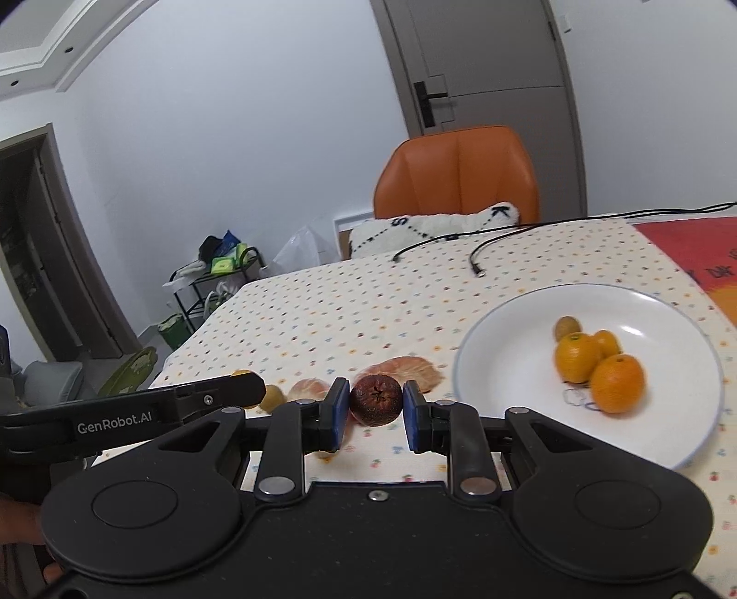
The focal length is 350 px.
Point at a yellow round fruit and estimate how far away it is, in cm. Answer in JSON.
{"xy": [576, 352], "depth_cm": 22.0}
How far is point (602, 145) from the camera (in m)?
1.197
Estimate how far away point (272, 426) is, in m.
0.080
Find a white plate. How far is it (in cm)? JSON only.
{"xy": [502, 369], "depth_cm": 26.3}
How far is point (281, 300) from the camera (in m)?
0.536
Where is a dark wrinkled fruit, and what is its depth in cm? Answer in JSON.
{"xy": [377, 394], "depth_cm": 12.7}
